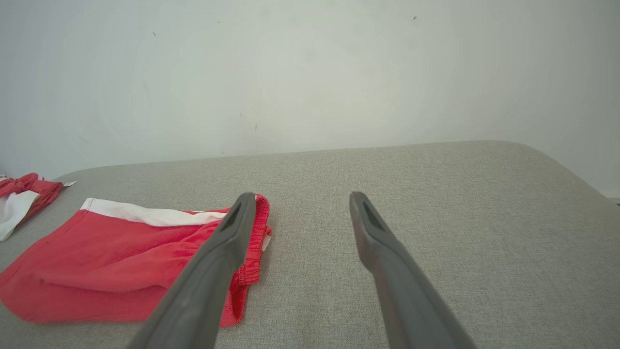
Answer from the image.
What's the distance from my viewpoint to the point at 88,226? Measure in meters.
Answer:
0.306 m
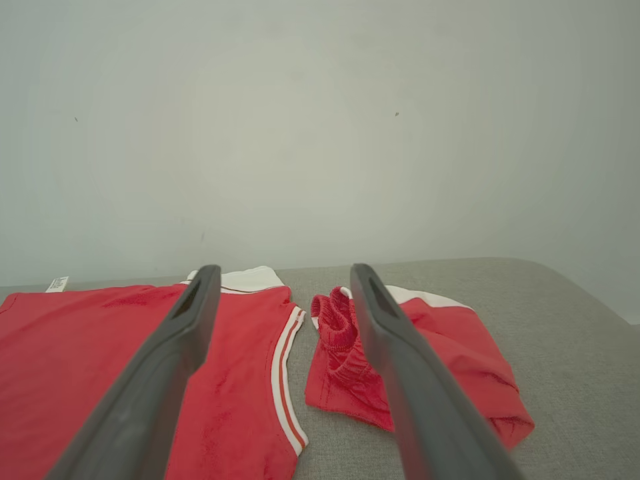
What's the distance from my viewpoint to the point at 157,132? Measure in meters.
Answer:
0.551 m
